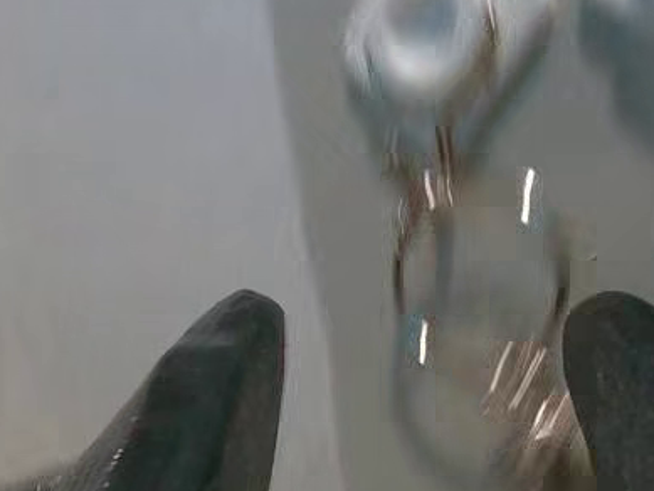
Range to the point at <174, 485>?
roughly 2.4 inches
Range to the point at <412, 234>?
roughly 6.0 inches
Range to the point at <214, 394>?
roughly 2.8 inches
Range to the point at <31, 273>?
roughly 11.9 inches
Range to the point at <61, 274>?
roughly 11.2 inches
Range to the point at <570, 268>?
roughly 5.0 inches
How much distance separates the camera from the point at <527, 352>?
roughly 5.3 inches
